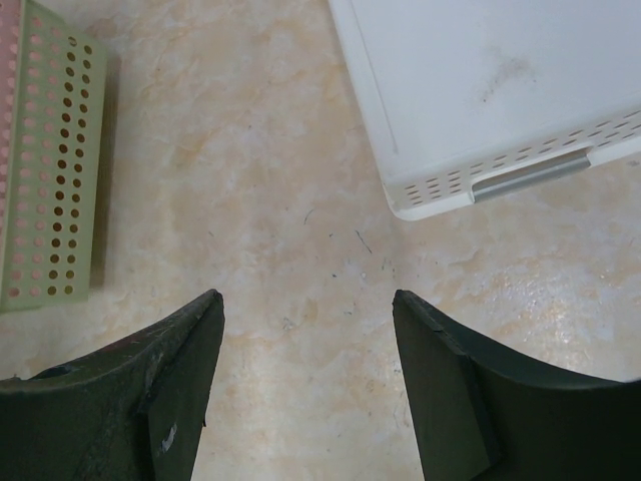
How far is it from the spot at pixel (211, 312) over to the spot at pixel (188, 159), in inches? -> About 12.1 in apart.
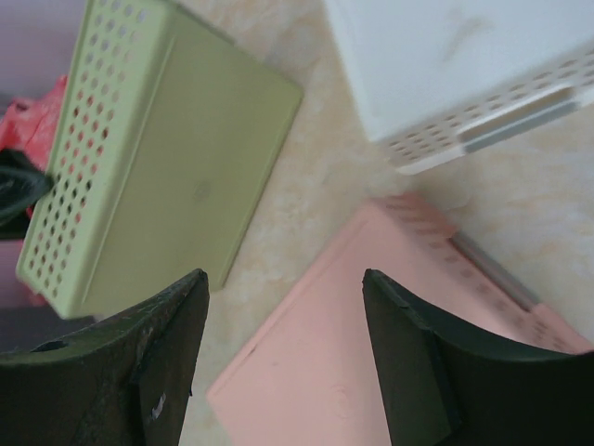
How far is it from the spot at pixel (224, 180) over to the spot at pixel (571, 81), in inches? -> About 12.0 in apart.
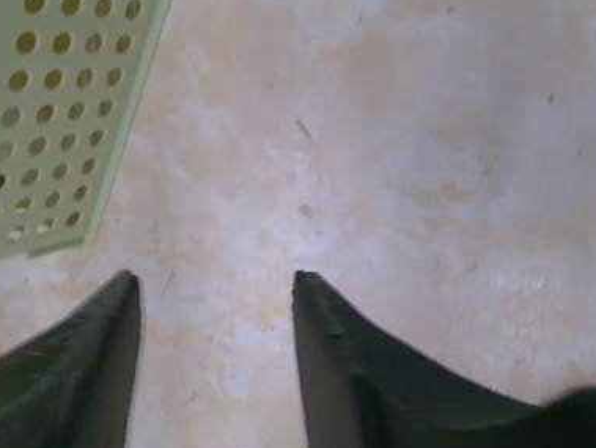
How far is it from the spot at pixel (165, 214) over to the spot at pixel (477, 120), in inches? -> About 5.5 in apart.
